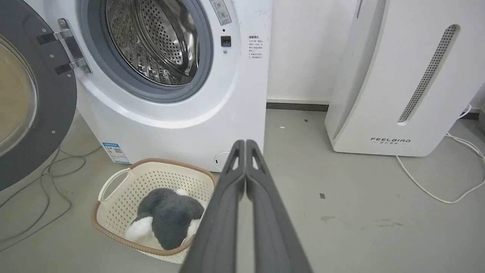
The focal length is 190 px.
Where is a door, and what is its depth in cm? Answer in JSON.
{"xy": [49, 114], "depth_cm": 44.6}
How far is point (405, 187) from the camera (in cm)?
64.7
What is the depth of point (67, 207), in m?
0.64
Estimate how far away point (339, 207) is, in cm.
60.7
